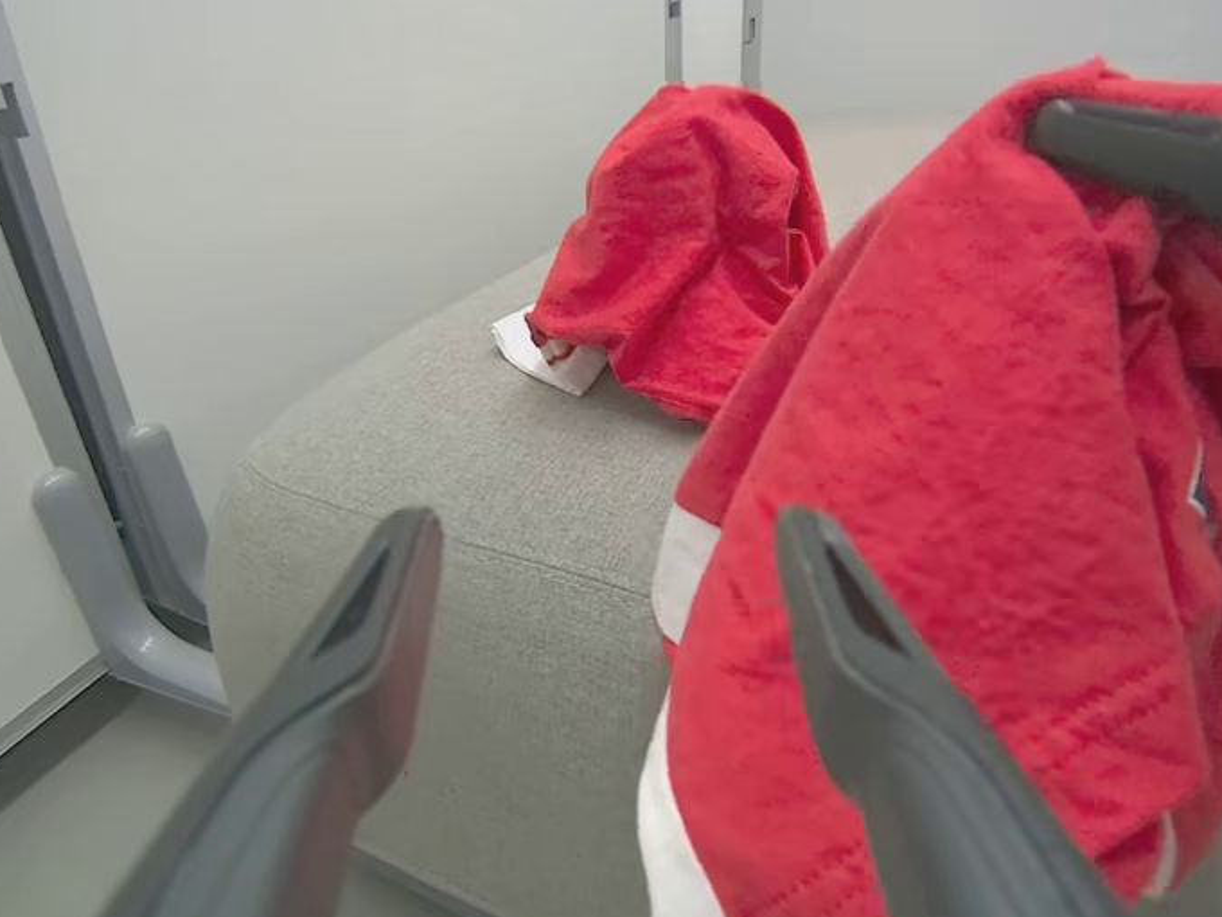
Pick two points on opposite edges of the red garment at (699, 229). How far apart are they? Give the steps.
Actual span ≈ 14.9 cm
Edge pixels: (623, 382), (765, 99)
Apparent span = √((765 - 623)² + (382 - 99)²) = 317 px
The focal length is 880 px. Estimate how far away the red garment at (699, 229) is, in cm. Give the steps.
Depth = focal length · actual span / apparent span = 880 · 14.9 / 317 = 41.4 cm
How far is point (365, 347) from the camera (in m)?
0.921
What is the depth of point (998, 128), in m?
0.158
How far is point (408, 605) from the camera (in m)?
0.091
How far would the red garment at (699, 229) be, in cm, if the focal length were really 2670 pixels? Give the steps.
Depth = focal length · actual span / apparent span = 2670 · 14.9 / 317 = 125.5 cm
